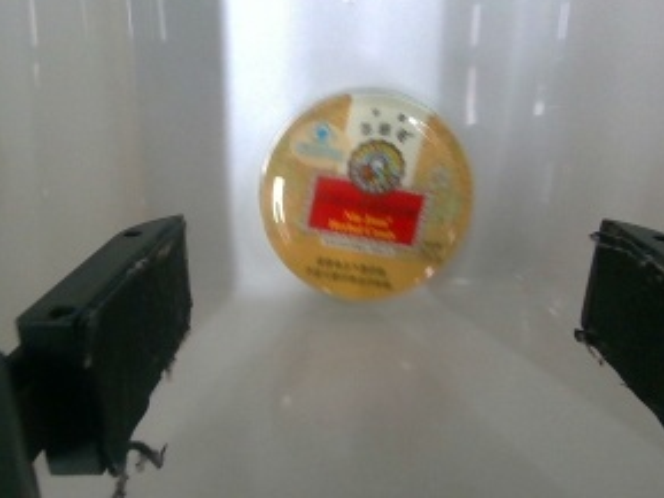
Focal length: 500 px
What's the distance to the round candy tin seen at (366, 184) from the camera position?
18.3 cm
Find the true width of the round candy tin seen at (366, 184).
7.8 cm
